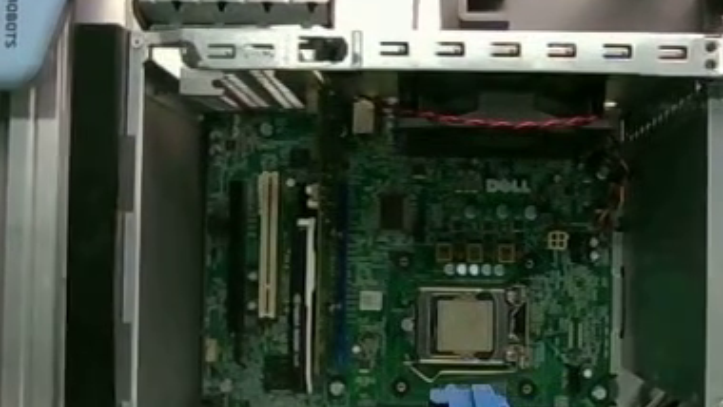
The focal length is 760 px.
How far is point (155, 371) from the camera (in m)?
0.380
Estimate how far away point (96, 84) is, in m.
0.296
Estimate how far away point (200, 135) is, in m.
0.447
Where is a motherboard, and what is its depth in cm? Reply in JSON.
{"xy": [385, 271], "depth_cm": 44.9}
